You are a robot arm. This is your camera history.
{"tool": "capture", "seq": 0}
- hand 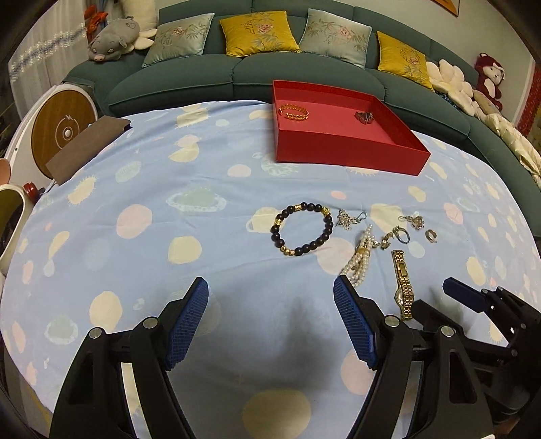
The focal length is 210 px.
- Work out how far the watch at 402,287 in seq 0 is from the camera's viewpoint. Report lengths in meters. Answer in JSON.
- {"value_m": 0.171}
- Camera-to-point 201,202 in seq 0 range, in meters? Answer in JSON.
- {"value_m": 0.223}
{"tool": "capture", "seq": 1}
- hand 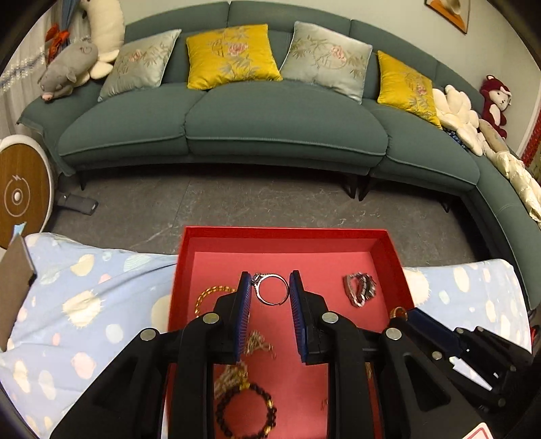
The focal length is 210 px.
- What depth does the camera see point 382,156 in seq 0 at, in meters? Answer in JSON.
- {"value_m": 0.251}
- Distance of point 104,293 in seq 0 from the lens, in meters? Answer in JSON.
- {"value_m": 0.150}
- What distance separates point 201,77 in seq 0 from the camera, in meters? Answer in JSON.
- {"value_m": 0.710}
